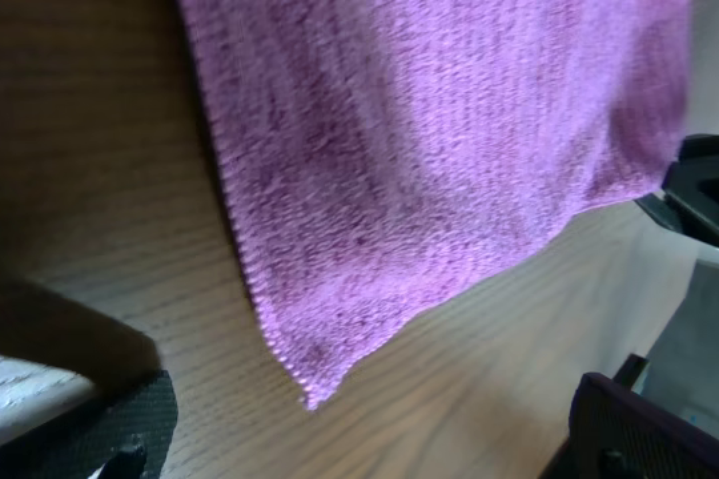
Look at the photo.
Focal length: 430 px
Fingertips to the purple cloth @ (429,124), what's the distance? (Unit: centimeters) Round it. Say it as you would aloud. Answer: Nine centimetres
